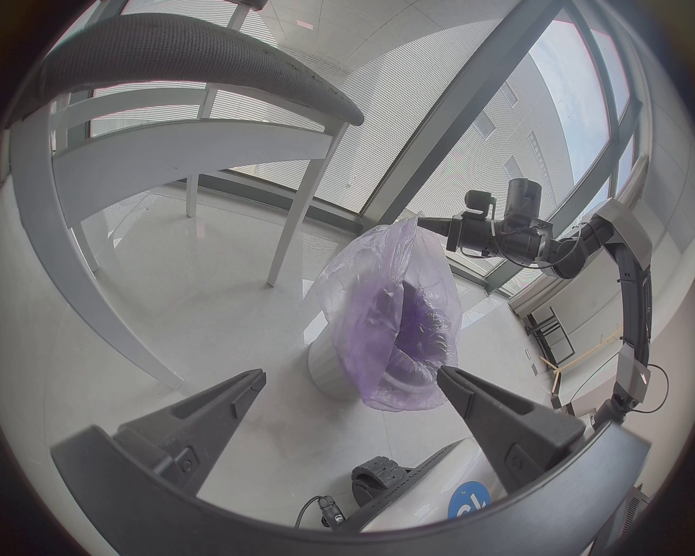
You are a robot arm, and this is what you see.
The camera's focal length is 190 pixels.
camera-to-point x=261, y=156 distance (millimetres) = 139
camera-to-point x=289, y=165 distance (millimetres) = 640
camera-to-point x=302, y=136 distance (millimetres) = 165
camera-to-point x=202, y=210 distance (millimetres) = 500
